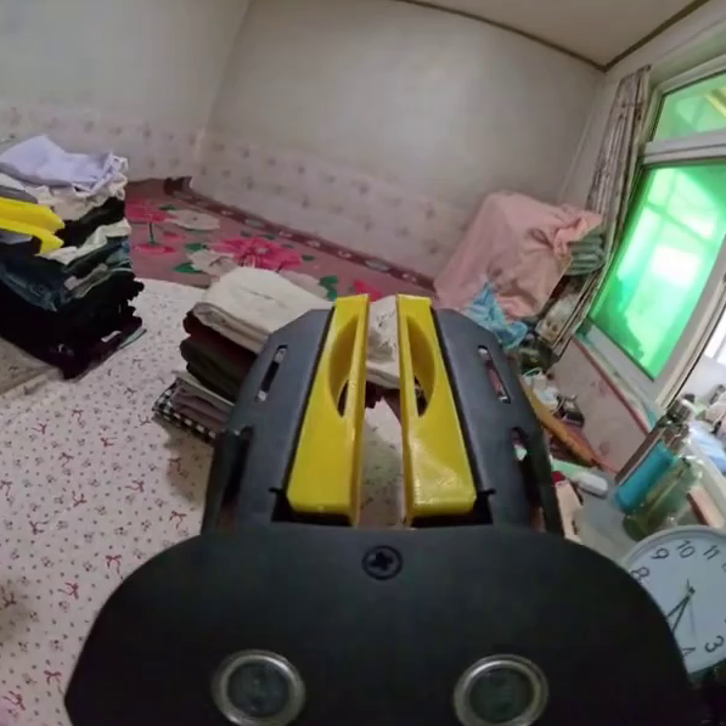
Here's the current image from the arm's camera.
Quick one: depth of the spot at pixel (113, 449)? Use meters.
=> Roughly 0.60 m.
From the camera, how far is the spot at pixel (630, 398)? Use meters.
=> The spot at pixel (630, 398) sits about 1.10 m away.
Who is nearer to the camera, the spot at pixel (167, 229) or the spot at pixel (460, 218)?
=> The spot at pixel (167, 229), it seems.
What depth does the camera see the spot at pixel (459, 174) at? Use meters.
=> The spot at pixel (459, 174) sits about 2.15 m away.
